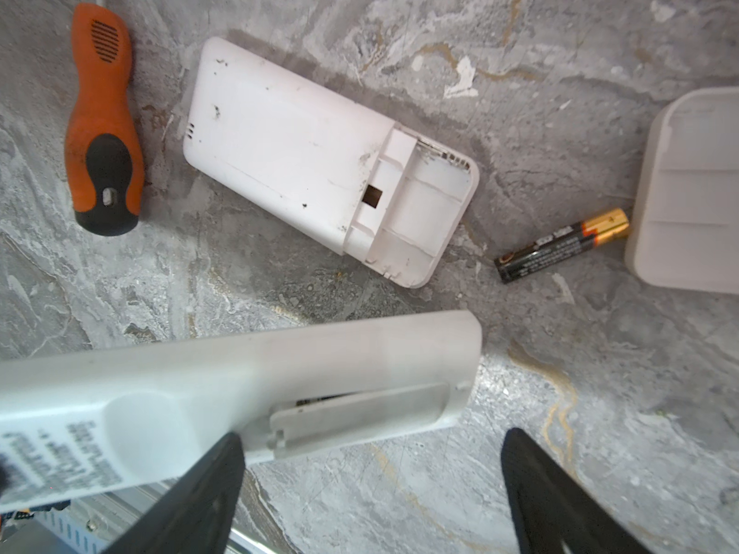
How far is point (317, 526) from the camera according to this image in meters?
0.19

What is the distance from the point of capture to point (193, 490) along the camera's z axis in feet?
0.23

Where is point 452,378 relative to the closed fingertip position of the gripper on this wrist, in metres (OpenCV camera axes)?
(0.030, -0.016, 0.012)

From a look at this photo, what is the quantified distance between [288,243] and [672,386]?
6.55 inches

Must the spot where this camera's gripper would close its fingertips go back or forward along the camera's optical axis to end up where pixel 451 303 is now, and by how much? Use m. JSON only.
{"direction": "forward", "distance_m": 0.040}

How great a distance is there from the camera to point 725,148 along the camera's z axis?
0.10 m

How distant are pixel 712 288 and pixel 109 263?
0.29 m

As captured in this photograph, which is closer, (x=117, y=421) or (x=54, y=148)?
(x=117, y=421)

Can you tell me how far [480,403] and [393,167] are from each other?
10.3 cm

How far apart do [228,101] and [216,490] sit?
0.13m

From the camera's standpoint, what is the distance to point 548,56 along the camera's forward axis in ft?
0.35

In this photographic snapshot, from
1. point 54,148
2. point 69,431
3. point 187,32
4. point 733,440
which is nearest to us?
point 69,431

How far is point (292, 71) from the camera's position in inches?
4.89

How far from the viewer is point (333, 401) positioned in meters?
0.10

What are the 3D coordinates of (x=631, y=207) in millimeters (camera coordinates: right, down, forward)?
(92, -23, 108)

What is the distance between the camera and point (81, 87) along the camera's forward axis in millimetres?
150

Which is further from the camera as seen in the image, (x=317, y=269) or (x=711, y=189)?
(x=317, y=269)

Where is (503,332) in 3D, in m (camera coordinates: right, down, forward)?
(0.056, 0.022, 0.130)

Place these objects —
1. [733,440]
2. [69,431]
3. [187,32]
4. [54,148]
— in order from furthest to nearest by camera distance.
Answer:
1. [54,148]
2. [187,32]
3. [733,440]
4. [69,431]

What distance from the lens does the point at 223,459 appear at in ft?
0.27

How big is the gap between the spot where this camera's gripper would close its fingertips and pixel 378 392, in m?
0.02

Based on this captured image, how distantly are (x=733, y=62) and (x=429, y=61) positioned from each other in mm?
92

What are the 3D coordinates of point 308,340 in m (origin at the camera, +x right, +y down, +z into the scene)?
(-0.019, 0.018, 0.097)

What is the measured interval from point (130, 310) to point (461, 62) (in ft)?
0.75

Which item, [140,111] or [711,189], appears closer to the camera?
[711,189]

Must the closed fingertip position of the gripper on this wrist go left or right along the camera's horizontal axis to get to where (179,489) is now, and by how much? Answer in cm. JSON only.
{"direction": "left", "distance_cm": 4.2}

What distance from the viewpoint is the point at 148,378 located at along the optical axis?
8.3cm
